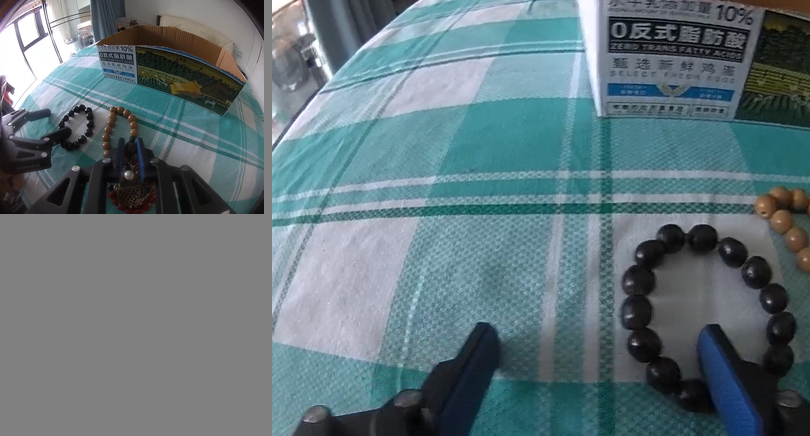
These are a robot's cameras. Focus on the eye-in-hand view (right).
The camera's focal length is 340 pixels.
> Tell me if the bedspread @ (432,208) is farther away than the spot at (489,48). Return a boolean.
false
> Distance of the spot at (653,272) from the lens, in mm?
around 131 mm
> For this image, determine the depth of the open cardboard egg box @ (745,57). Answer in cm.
around 15.1 cm
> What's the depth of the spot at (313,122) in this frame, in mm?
around 266 mm
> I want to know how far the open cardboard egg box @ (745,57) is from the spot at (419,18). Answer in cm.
around 44.2 cm
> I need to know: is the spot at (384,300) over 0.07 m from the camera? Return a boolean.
true
